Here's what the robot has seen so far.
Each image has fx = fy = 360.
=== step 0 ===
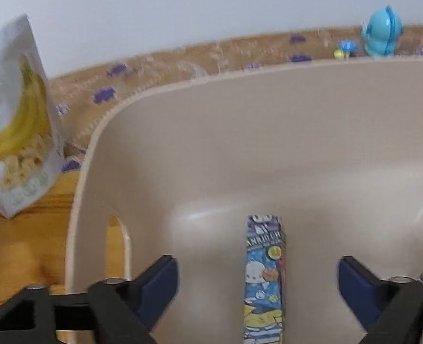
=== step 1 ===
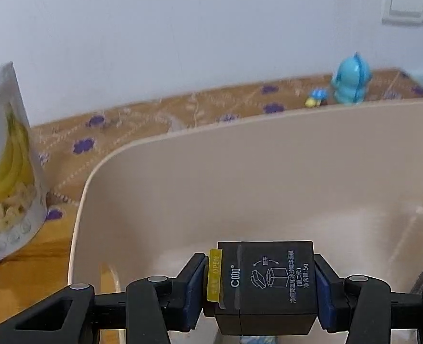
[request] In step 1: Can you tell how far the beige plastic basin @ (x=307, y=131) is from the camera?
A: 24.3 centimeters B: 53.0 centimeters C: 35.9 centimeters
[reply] A
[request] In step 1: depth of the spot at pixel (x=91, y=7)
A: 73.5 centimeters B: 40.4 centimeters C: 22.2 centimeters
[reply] B
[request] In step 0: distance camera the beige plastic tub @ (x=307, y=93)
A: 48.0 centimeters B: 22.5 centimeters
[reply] B
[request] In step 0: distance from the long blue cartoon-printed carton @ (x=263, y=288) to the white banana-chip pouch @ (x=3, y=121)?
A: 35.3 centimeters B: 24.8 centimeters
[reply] B
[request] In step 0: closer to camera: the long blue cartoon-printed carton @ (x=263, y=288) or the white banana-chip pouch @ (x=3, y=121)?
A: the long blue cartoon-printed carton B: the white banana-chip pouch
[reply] A
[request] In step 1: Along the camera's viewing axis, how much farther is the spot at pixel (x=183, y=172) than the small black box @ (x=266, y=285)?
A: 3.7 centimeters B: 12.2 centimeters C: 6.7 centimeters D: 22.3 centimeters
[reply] B
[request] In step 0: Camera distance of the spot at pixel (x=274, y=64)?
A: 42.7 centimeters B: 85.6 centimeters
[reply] A
